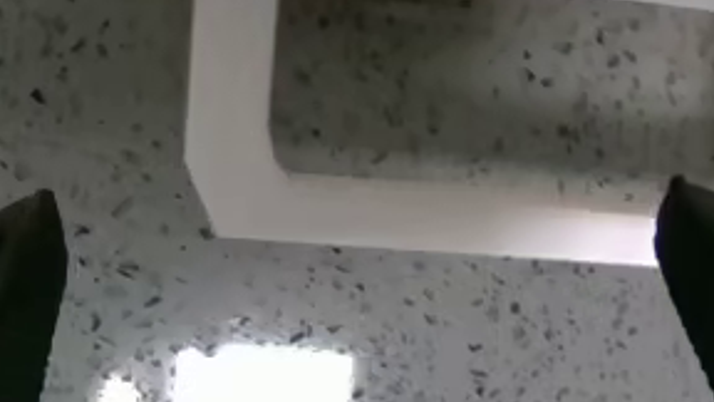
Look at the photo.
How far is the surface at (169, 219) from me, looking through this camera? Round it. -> Looking through the camera, the surface at (169, 219) is about 0.18 meters away.
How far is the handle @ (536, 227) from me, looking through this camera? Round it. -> Looking through the camera, the handle @ (536, 227) is about 0.16 meters away.
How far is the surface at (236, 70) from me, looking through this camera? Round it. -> Looking through the camera, the surface at (236, 70) is about 0.14 meters away.
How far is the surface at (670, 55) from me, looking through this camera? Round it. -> Looking through the camera, the surface at (670, 55) is about 0.20 meters away.
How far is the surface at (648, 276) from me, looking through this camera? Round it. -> Looking through the camera, the surface at (648, 276) is about 0.21 meters away.
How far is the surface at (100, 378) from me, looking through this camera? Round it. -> Looking through the camera, the surface at (100, 378) is about 0.19 meters away.
